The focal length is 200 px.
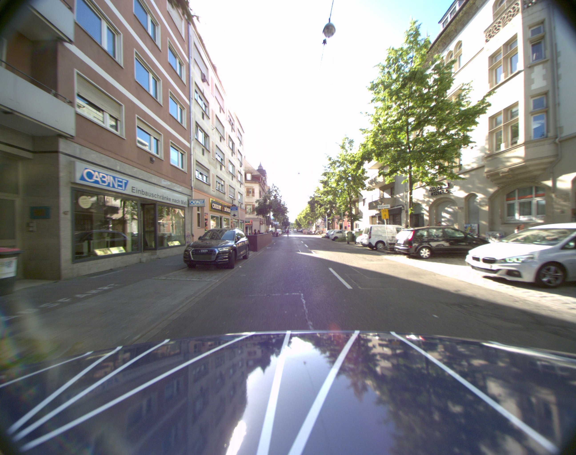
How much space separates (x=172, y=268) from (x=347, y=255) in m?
9.68

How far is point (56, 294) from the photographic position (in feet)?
16.9

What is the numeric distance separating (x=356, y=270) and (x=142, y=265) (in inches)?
363

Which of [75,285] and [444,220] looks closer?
[75,285]

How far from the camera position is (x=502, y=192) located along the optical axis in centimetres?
1201

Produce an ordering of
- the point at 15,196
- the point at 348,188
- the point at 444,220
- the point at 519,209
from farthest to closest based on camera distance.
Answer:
the point at 348,188 > the point at 444,220 > the point at 519,209 > the point at 15,196

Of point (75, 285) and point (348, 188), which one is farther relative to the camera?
point (348, 188)

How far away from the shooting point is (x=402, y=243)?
10486 millimetres

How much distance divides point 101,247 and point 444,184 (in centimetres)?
2312

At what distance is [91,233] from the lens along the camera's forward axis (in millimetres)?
9896

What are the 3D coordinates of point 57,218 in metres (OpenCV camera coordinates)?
(-6.65, -0.31, 5.79)

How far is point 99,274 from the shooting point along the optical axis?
7031mm

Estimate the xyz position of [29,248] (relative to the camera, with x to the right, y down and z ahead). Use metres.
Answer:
(-7.42, 0.53, 5.79)

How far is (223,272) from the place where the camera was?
820 centimetres

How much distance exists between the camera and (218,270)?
862cm

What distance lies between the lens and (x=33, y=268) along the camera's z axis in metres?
5.79

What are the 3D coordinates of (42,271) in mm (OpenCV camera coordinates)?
(-7064, 1194, 5784)

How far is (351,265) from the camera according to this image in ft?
30.2

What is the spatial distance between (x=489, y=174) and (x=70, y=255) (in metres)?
19.7

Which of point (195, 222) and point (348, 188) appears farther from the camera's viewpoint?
point (348, 188)

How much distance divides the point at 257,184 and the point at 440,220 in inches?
1386

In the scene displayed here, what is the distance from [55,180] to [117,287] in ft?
11.5

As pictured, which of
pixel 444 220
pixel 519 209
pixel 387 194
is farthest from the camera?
pixel 387 194
